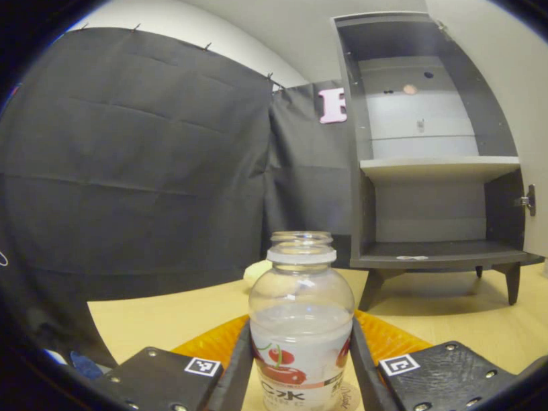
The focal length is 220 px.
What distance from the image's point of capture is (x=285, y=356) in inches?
3.26

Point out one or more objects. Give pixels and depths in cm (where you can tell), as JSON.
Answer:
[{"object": "bottle", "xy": [301, 335], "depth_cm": 8.4}, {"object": "pale wooden table", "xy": [456, 320]}, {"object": "thin clear round coaster", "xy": [350, 402]}, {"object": "little grey cabinet", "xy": [436, 160]}]

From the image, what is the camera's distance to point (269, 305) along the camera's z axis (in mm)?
98

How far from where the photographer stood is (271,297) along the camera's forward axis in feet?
0.329

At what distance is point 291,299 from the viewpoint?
9.6 centimetres

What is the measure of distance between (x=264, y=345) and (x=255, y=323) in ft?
0.049

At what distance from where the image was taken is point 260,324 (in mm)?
95

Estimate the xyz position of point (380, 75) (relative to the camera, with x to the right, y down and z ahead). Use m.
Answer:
(0.436, -0.631, 0.671)

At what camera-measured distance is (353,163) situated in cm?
42.2

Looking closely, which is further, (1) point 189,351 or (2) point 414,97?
(2) point 414,97

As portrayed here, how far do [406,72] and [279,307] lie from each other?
1013 millimetres

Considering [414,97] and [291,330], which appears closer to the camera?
[291,330]

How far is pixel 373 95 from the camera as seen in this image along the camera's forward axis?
69.8cm

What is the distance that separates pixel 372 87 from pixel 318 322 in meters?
0.949

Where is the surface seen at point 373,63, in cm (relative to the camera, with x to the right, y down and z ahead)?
(42.3, -72.1, 67.8)

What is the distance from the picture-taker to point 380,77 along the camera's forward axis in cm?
67.3

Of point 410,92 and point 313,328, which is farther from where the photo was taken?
point 410,92

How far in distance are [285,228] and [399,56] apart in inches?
46.65
